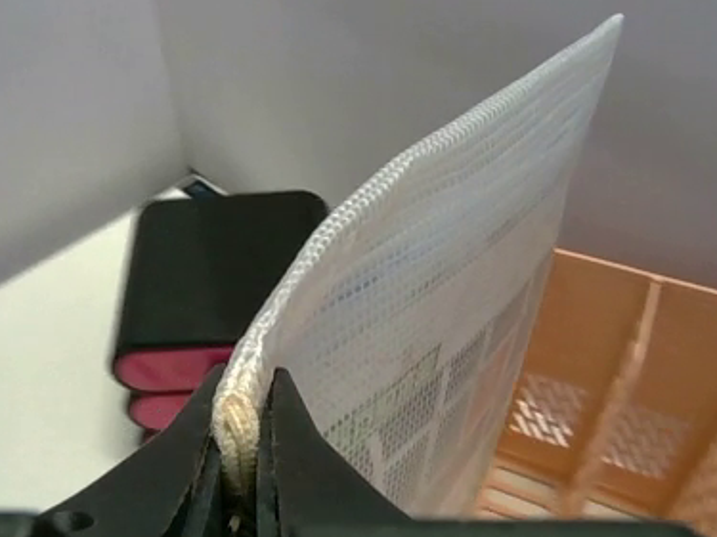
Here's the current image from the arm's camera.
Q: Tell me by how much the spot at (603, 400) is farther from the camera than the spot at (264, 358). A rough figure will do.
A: Compared with the spot at (264, 358), the spot at (603, 400) is farther from the lens by 19 inches.
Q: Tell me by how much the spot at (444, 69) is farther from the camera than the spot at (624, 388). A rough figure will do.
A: Compared with the spot at (624, 388), the spot at (444, 69) is farther from the lens by 6 inches.
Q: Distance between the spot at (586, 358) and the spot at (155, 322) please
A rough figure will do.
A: Between the spot at (586, 358) and the spot at (155, 322), the distance is 14 inches.
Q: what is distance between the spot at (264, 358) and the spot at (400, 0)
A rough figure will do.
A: The distance from the spot at (264, 358) to the spot at (400, 0) is 23 inches.
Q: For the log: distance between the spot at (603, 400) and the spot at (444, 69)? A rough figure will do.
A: Taking depth into account, the spot at (603, 400) and the spot at (444, 69) are 12 inches apart.
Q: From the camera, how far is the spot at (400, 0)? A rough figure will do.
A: Along the camera's viewing axis, the spot at (400, 0) is 26 inches out.
